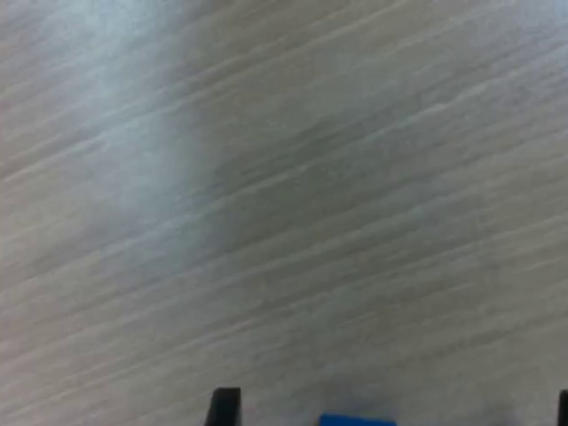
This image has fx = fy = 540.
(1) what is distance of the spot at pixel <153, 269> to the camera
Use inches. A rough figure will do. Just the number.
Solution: 7
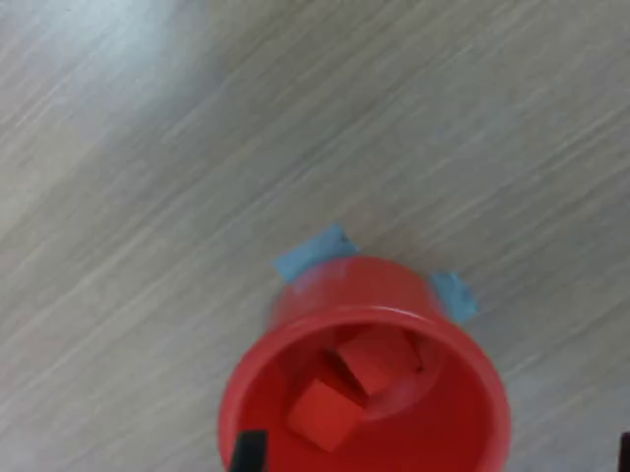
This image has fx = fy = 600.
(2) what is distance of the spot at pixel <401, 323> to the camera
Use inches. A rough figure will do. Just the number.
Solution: 7
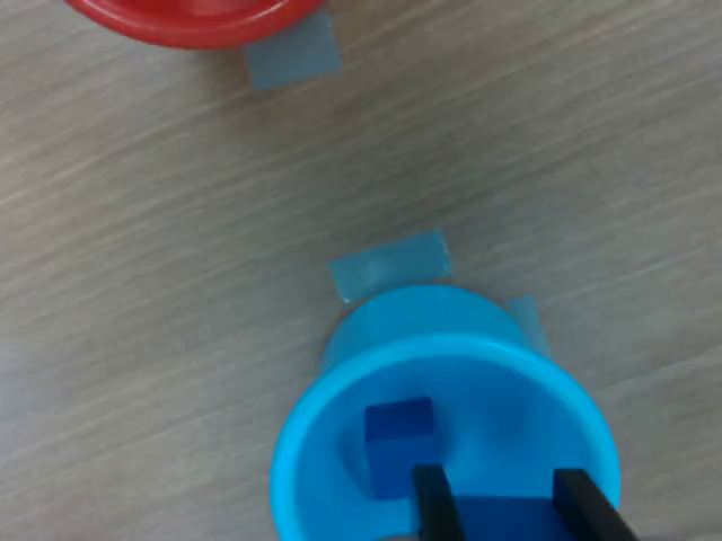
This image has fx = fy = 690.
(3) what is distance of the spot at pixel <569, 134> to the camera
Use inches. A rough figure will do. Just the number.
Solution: 10
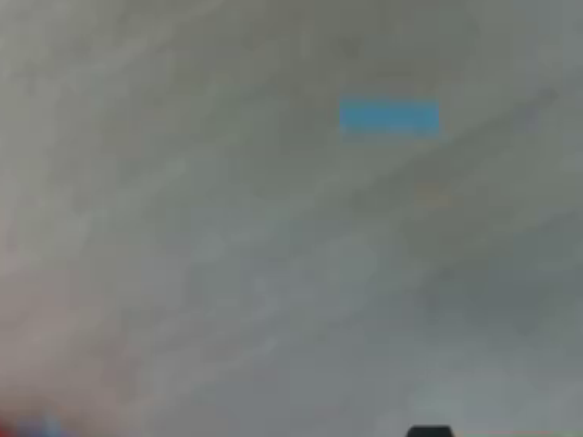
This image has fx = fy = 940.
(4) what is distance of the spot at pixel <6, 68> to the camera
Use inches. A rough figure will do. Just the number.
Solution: 9
